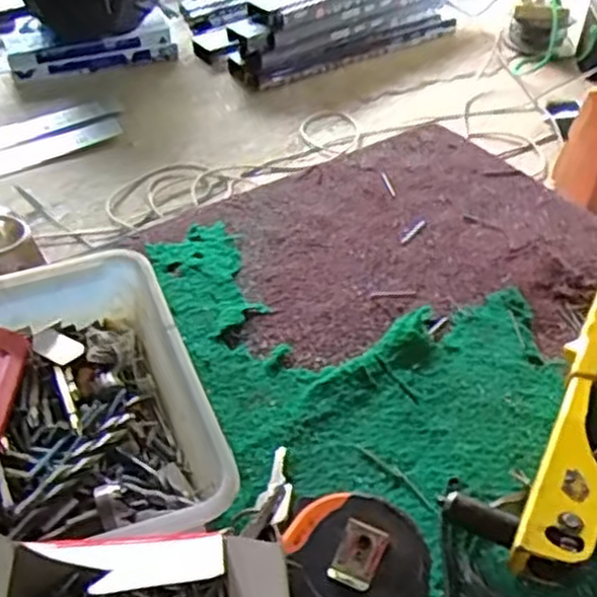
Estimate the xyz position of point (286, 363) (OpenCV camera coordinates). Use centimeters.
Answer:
(-0.8, 4.4, 52.9)

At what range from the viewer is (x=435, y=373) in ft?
1.711

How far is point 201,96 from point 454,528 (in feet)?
5.775

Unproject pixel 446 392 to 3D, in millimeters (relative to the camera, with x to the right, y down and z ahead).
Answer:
(96, 61, 509)

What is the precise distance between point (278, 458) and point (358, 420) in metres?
0.059

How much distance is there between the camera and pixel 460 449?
480 mm

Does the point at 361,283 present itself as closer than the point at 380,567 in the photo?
No

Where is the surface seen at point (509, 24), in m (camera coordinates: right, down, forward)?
(0.571, -0.740, 2.199)

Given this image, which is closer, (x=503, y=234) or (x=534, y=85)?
(x=503, y=234)

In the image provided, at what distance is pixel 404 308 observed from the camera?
0.573 metres

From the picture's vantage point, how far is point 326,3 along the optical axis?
207.4 centimetres

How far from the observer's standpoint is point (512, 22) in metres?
2.184

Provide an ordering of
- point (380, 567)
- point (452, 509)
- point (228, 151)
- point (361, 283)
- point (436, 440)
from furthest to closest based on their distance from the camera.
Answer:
point (228, 151)
point (361, 283)
point (436, 440)
point (452, 509)
point (380, 567)

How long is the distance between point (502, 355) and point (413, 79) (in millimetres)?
1689

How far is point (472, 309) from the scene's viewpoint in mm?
569

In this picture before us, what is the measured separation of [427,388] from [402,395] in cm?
1.8

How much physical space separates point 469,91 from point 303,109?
1.416ft

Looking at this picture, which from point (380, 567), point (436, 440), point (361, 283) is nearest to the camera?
point (380, 567)

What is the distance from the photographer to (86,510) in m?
0.417

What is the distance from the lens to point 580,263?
0.605 m

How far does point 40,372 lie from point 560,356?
1.132ft

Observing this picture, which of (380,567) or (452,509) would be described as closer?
(380,567)

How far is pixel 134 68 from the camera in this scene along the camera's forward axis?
2114 mm
